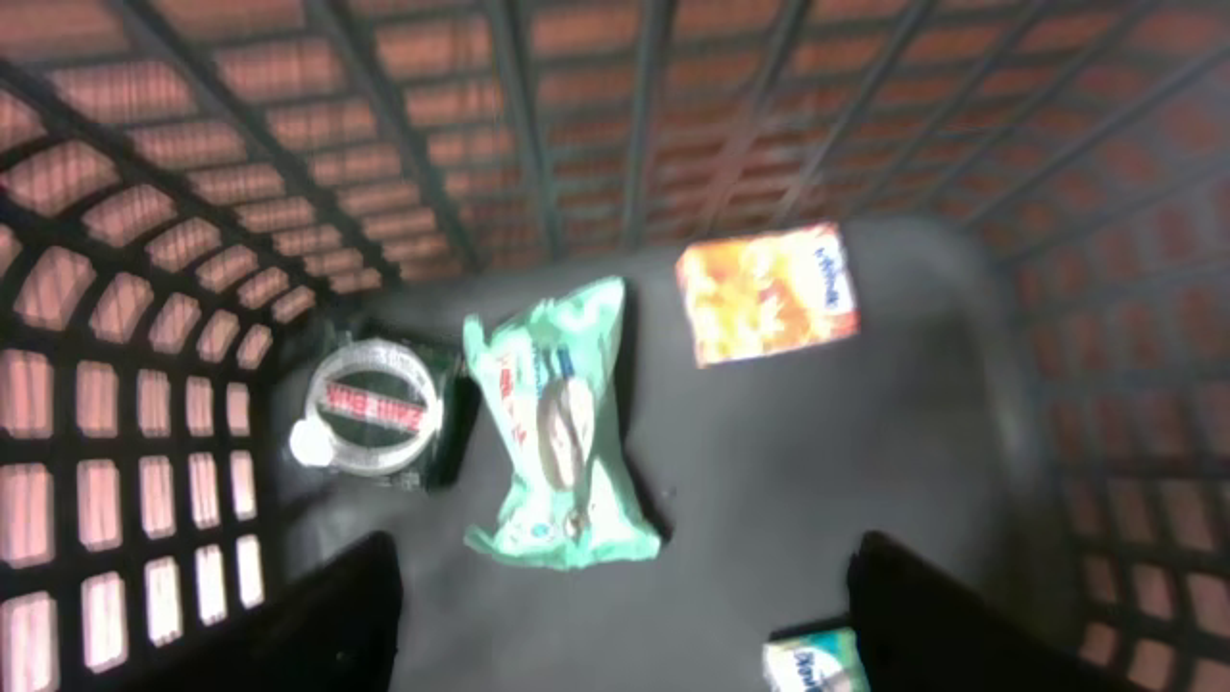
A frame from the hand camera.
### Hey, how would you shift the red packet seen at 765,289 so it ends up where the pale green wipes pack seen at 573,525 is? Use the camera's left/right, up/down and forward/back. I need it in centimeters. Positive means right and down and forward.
[-8.5, +10.0, -2.2]

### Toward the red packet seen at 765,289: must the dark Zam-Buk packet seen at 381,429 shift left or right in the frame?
right

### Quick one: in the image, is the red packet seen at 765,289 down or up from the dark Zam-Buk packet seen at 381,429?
up

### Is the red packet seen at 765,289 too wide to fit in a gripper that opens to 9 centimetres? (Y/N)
N.

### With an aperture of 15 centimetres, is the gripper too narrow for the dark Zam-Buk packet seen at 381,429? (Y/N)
N.

